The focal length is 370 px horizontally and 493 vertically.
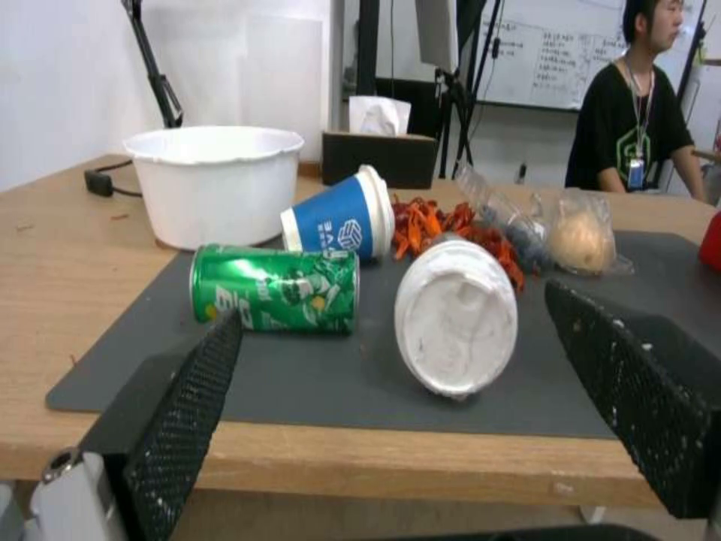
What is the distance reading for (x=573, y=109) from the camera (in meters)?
2.48

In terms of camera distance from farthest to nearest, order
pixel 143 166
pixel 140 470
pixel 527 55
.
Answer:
1. pixel 527 55
2. pixel 143 166
3. pixel 140 470

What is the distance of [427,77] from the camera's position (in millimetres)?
2528

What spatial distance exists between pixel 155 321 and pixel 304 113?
0.52m

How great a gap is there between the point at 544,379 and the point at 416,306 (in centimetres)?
13.4

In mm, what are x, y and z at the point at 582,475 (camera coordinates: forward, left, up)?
(229, -140, -96)

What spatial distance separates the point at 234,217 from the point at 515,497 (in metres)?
0.36

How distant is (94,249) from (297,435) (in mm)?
369

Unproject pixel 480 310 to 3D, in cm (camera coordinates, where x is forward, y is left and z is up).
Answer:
(24.8, -8.1, -1.9)

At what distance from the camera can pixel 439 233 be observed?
1.570ft

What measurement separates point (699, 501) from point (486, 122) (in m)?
2.91

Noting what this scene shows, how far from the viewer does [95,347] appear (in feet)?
0.99

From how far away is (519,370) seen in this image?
0.31m

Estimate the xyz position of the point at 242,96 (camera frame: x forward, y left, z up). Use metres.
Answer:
(0.776, 0.252, 0.284)

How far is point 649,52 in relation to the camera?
5.457ft

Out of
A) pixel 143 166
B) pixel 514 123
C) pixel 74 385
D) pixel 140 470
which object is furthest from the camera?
pixel 514 123

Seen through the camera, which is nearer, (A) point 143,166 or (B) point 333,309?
(B) point 333,309

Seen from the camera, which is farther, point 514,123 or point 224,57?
point 514,123

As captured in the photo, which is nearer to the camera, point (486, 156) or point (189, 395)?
point (189, 395)

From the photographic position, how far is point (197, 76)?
769mm

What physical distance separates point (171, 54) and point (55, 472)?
0.86 metres

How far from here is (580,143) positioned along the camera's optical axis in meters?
1.85

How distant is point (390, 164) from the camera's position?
2.373 ft
